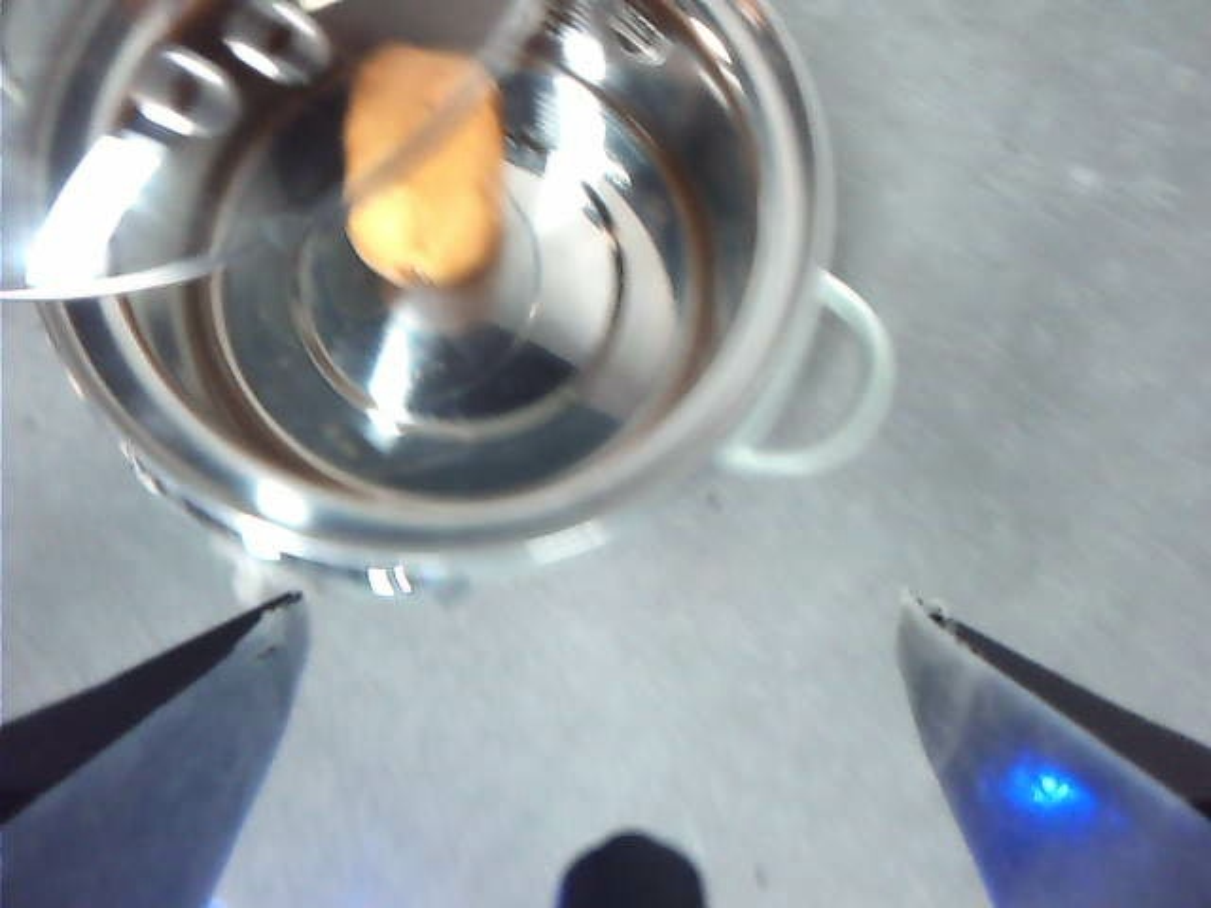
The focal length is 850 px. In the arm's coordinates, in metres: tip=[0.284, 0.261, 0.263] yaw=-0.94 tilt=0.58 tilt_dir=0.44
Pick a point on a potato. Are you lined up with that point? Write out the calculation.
Potato: pixel (426, 161)
Spot straight below the gripper: (545, 618)
Offset right in the image ~ -0.048 m
Offset up in the image ~ 0.144 m
Image right, in the arm's axes = (cos(yaw), sin(yaw)) = (cos(-0.94), sin(-0.94)) = (0.590, -0.808)
Image up, in the arm's axes = (-sin(yaw), cos(yaw)) = (0.808, 0.590)
Move = offset right * image right + offset up * image up = -0.048 * (0.590, -0.808) + 0.144 * (0.808, 0.590) = (0.088, 0.124) m
New position = tip + move = (0.284, 0.261) + (0.088, 0.124) = (0.372, 0.385) m
Distance to move = sqrt(0.088**2 + 0.124**2) = 0.152 m
Lined up (within 0.02 m)? 0.152 >= 0.02, so no
